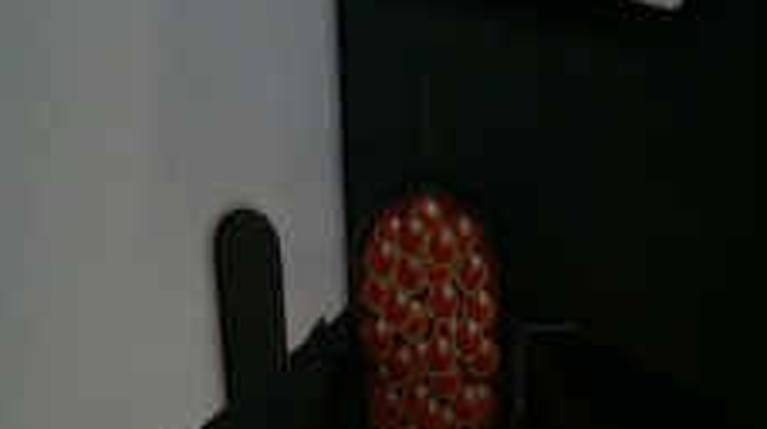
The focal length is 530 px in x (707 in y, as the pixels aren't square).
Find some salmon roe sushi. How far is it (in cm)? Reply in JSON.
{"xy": [427, 366], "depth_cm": 12.5}
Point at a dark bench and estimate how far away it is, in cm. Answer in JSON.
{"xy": [613, 238], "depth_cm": 17.2}
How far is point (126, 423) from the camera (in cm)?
19.8
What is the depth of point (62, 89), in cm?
18.0
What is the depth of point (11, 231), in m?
0.189
